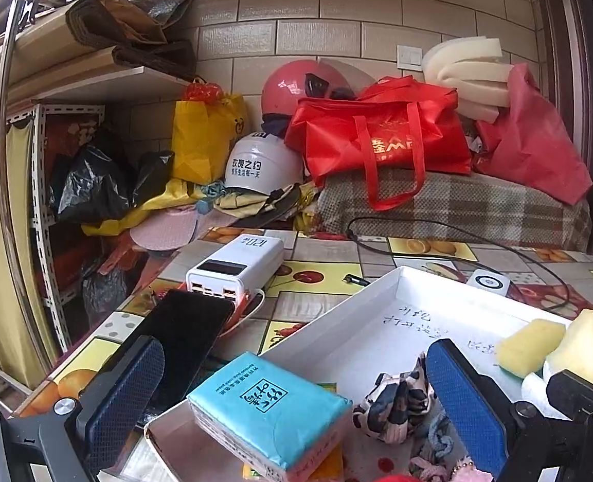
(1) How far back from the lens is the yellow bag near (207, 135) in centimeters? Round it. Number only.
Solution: 73
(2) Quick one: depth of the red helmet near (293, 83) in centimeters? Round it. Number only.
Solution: 72
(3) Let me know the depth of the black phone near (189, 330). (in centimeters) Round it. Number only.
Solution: 25
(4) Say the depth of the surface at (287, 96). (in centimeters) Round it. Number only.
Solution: 73
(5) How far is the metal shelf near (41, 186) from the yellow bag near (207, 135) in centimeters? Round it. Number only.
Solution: 48
